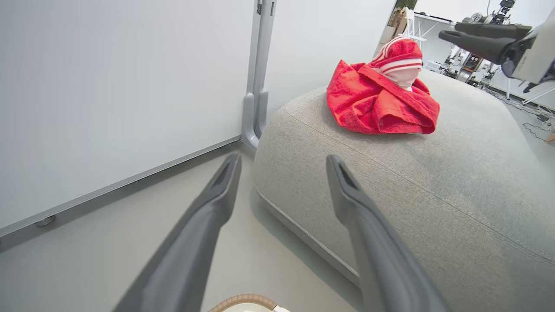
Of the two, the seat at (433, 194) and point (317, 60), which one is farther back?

point (317, 60)

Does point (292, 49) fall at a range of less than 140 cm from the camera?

yes

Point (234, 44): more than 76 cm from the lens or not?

no

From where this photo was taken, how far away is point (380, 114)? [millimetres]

about 330 mm

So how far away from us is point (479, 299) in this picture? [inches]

about 10.7 in

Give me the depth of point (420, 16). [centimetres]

about 317.6 cm

